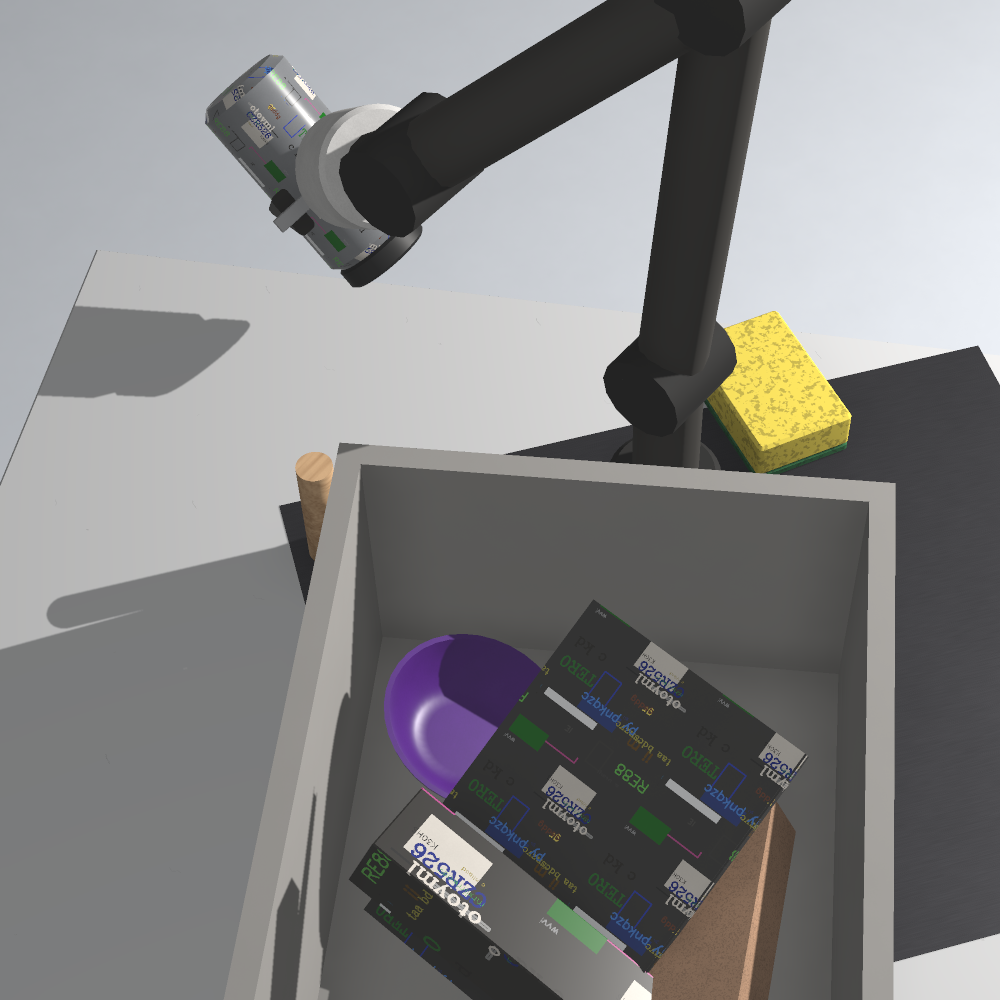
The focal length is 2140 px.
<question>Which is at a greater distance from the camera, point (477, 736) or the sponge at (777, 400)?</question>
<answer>sponge at (777, 400)</answer>
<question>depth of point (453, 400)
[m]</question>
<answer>1.40</answer>
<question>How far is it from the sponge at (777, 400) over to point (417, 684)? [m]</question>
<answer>0.33</answer>
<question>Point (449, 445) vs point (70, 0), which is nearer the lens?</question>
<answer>point (449, 445)</answer>
